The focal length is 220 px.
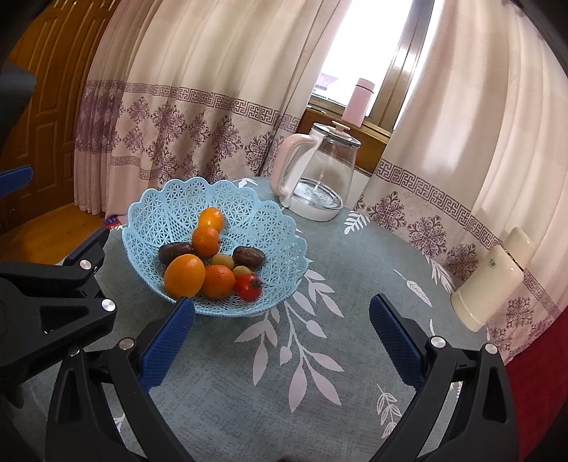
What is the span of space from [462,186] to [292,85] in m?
0.57

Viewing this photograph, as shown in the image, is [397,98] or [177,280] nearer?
[177,280]

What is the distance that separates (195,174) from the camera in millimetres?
701

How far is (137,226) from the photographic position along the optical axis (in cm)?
20.8

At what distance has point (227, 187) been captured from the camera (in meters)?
0.32

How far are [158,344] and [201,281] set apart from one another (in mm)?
125

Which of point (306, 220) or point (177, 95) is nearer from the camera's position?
point (306, 220)

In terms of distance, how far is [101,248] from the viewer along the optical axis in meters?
0.10

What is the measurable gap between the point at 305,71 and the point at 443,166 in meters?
0.48

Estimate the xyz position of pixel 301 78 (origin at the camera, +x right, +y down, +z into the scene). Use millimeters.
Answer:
(58, -466, 531)

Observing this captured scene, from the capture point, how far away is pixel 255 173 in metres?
0.67

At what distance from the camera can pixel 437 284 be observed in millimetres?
426

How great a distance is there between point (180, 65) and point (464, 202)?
1127 mm

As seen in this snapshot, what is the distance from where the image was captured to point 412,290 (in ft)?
1.18

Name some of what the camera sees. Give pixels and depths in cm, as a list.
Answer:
- grey leaf-print tabletop (320, 373): 19.0 cm
- pale blue lattice plastic basket (277, 227): 30.8 cm

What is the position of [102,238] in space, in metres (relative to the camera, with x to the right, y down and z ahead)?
(-0.117, 0.003, 0.106)

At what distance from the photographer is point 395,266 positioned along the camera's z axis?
1.345 ft

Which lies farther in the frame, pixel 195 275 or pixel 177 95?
pixel 177 95
